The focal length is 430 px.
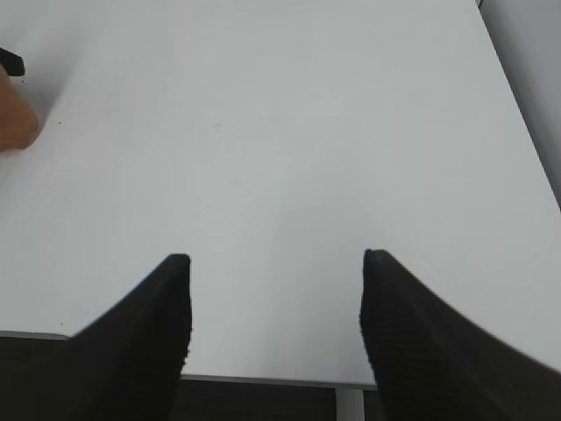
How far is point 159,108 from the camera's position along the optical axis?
49.1 cm

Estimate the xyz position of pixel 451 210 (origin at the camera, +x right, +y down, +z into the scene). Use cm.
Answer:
(16.2, 1.4, 41.5)

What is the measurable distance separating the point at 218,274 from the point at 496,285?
0.239 m

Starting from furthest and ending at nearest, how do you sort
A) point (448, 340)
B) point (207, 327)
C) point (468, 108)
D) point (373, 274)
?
1. point (468, 108)
2. point (207, 327)
3. point (373, 274)
4. point (448, 340)

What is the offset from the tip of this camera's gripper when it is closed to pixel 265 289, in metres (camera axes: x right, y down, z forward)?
(-0.014, 0.054, 0.244)

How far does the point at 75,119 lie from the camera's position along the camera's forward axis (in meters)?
0.477

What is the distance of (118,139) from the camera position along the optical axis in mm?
461

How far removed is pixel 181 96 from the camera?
19.75 inches

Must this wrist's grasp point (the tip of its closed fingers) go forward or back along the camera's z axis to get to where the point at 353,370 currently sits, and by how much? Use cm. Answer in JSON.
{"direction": "forward", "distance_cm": 20.9}

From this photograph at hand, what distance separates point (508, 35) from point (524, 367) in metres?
0.632

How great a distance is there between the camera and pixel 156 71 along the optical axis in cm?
52.7

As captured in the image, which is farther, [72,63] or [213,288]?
[72,63]

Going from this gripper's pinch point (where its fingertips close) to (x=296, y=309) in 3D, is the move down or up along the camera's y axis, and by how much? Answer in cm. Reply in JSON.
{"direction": "down", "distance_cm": 6.7}

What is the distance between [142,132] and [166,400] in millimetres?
409

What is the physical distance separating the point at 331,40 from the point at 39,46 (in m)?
0.374

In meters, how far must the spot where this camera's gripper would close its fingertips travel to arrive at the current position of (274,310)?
0.244

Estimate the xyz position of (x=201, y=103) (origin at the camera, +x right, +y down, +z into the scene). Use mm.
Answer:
(-95, -107, 495)

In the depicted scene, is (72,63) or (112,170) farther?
(72,63)

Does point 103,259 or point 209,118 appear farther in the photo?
point 209,118

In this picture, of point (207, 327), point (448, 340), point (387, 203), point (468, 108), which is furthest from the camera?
point (468, 108)

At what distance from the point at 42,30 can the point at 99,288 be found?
1.308 ft

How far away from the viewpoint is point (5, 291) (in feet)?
1.181

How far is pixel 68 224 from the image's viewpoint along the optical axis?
0.399 m

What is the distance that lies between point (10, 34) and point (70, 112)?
18.7cm

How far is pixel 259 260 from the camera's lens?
0.381 m

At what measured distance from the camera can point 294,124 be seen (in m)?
0.479

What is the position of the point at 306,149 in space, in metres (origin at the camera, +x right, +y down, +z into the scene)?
(0.025, -0.050, 0.458)
